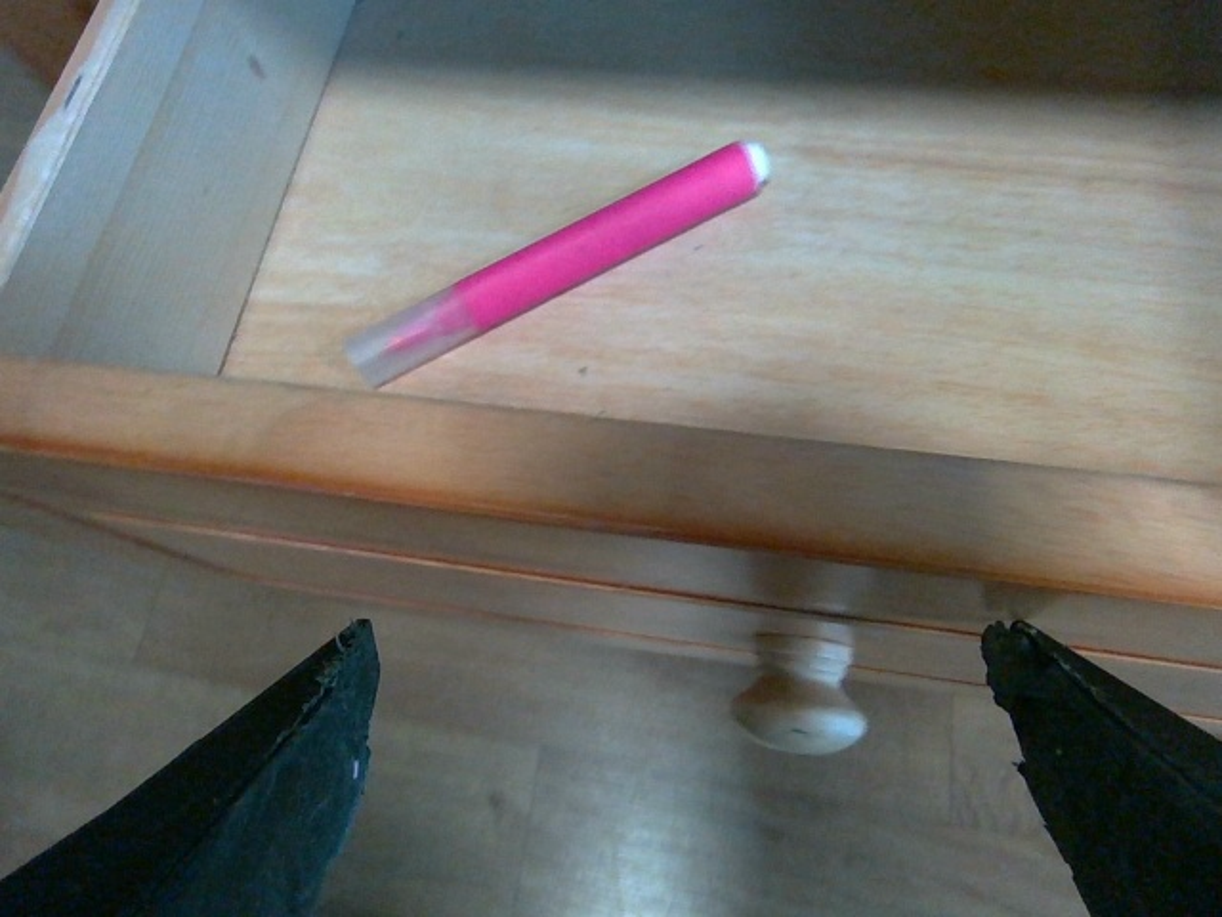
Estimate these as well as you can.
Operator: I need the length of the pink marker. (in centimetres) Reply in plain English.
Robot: Best guess, 13.2 centimetres.
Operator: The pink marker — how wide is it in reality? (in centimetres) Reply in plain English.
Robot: 1.6 centimetres
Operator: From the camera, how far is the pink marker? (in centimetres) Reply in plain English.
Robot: It's roughly 21.6 centimetres from the lens.
